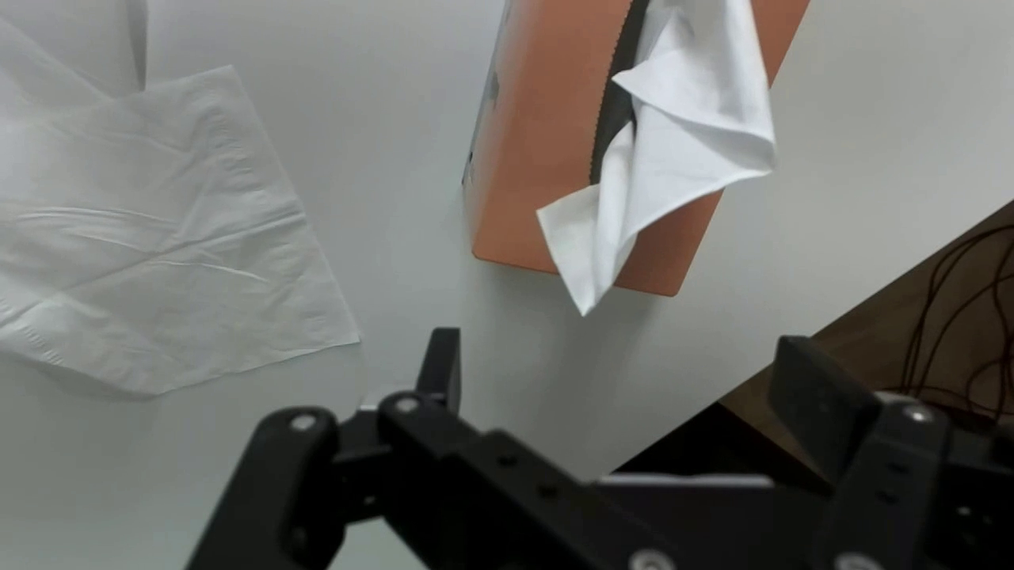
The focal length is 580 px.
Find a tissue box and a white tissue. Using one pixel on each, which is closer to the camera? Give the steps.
Tissue box: pixel (543, 112), depth ≈ 26.3 cm
White tissue: pixel (170, 291), depth ≈ 40.8 cm
Depths: 26.3 < 40.8
Answer: tissue box
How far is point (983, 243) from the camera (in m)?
1.40
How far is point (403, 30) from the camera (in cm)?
35.2
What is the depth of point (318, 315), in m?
0.43
